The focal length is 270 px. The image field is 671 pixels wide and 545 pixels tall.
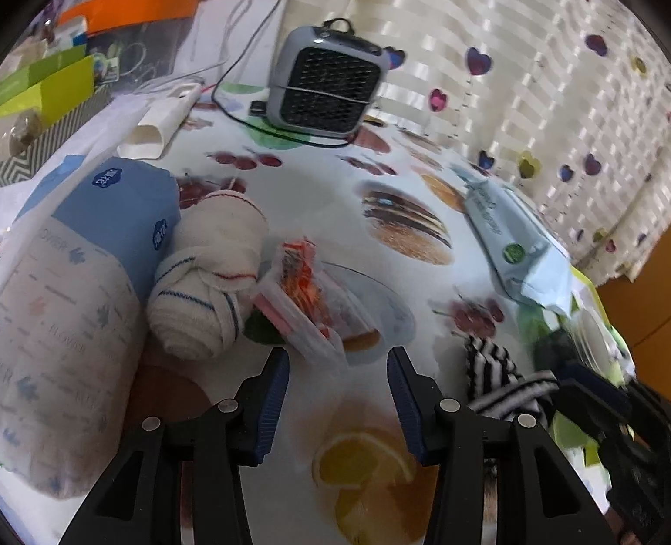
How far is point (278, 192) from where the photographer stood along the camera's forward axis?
0.674ft

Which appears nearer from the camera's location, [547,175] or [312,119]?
[312,119]

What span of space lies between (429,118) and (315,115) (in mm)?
309

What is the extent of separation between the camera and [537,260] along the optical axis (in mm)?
194

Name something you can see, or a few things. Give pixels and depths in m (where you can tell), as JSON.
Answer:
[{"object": "white rolled towel", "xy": [207, 285], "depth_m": 0.094}, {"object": "clear crinkly packet", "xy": [311, 298]}]

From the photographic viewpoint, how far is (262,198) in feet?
0.640

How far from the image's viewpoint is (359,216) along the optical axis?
0.218 m

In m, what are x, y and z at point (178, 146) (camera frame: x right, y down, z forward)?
(-0.151, -0.124, 0.208)

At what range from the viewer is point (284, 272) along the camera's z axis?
11.4cm

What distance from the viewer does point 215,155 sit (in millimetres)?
213

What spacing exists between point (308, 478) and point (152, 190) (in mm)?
144

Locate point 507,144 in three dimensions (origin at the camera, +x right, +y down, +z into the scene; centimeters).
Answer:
(39.9, -30.3, 47.9)

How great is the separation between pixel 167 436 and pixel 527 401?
0.520 ft

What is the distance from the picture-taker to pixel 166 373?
103mm

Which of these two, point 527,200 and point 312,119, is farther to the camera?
point 527,200

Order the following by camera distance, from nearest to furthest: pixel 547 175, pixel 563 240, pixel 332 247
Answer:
1. pixel 332 247
2. pixel 547 175
3. pixel 563 240

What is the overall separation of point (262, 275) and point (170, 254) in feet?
0.206

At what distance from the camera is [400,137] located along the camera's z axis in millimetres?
402
